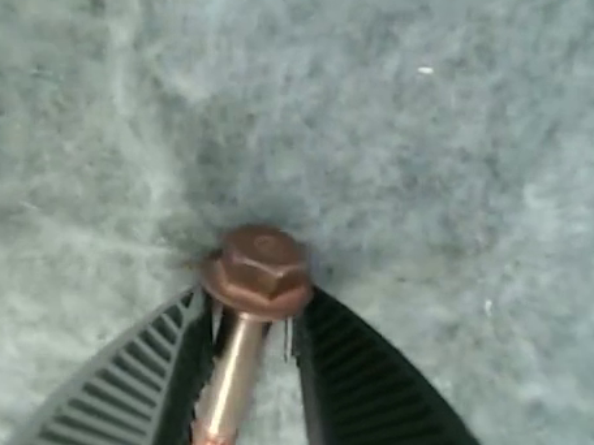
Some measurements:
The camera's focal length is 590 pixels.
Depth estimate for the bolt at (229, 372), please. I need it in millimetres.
116 mm
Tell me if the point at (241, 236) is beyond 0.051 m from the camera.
yes
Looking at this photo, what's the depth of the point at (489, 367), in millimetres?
130 mm
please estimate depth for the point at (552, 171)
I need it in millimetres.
110 mm
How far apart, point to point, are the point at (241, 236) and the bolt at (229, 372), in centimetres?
2.9 cm
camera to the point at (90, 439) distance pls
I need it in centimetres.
8.5 cm
